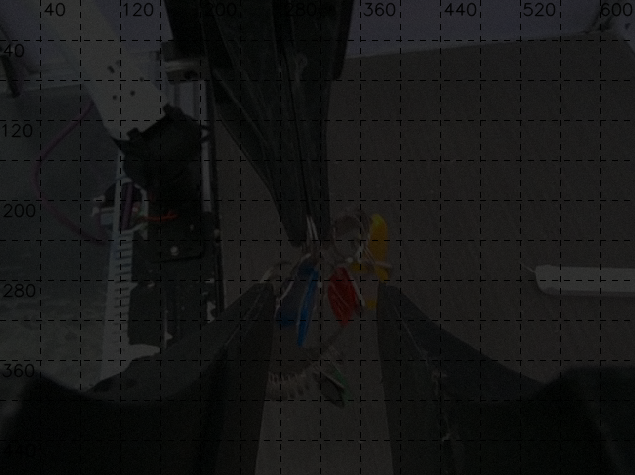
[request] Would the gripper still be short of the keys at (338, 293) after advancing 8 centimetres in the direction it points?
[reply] No
